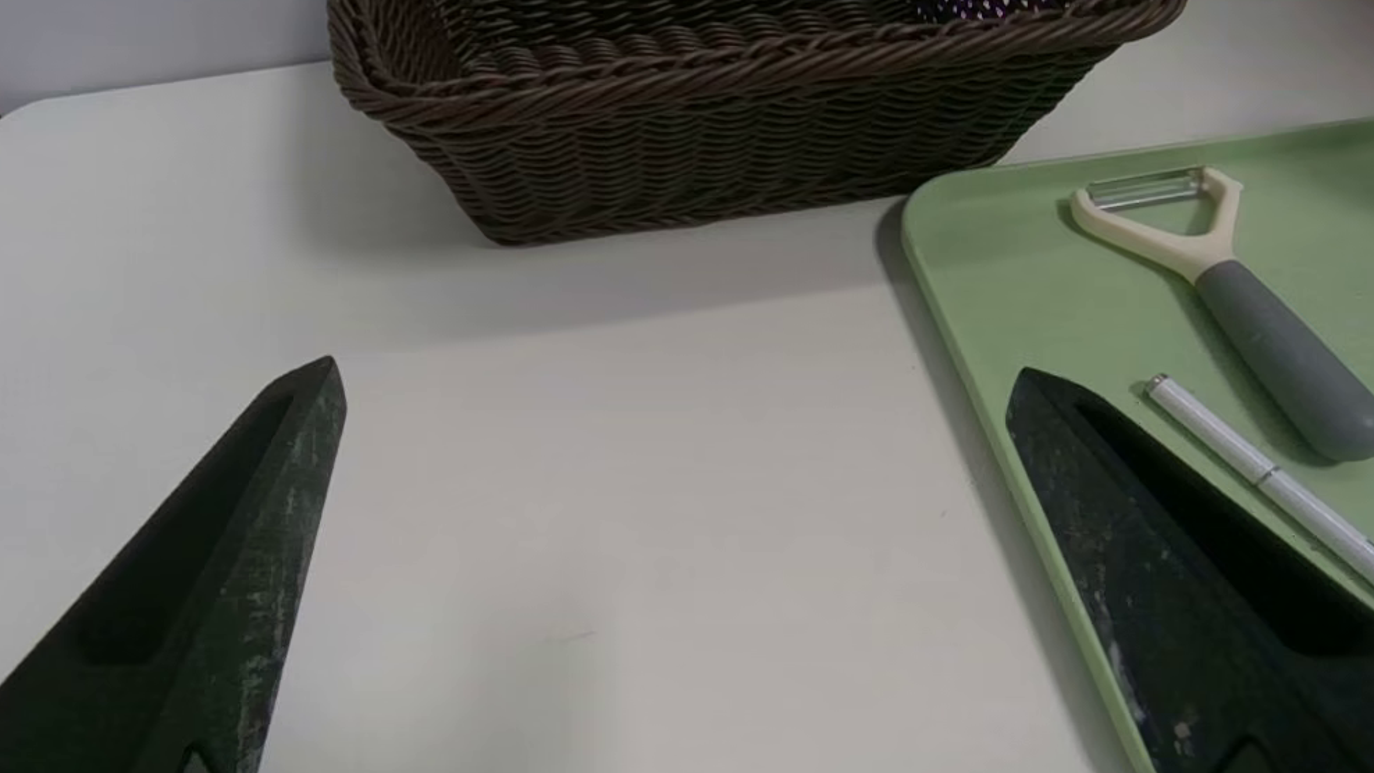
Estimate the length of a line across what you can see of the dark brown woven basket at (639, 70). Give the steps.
True size ≈ 26.3 cm
Edges: (338, 78), (1079, 78)
Size in pixels = 1079 - 338 = 741 px
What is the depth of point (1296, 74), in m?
0.424
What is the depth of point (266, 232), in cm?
40.3
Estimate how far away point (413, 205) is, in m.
0.408
